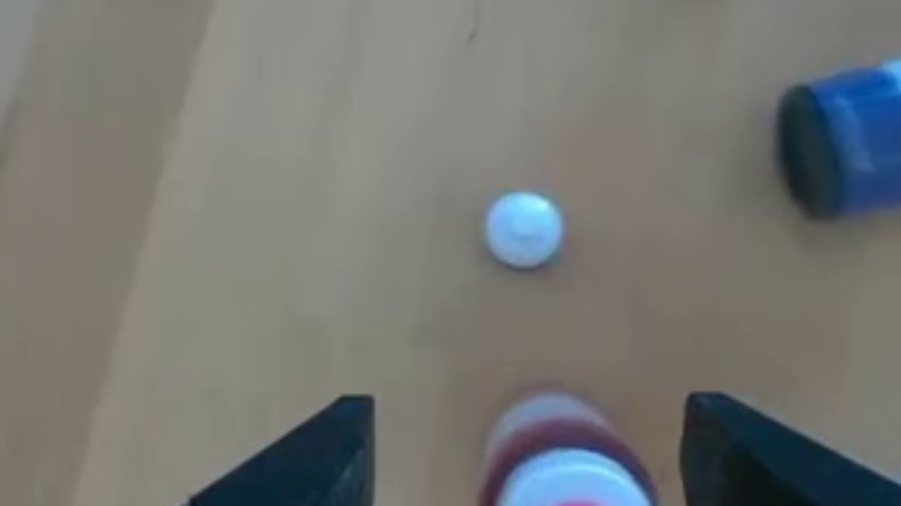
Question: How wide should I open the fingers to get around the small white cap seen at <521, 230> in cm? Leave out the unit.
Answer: 1.9

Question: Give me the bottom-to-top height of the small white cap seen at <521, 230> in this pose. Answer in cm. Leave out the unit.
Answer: 3.6

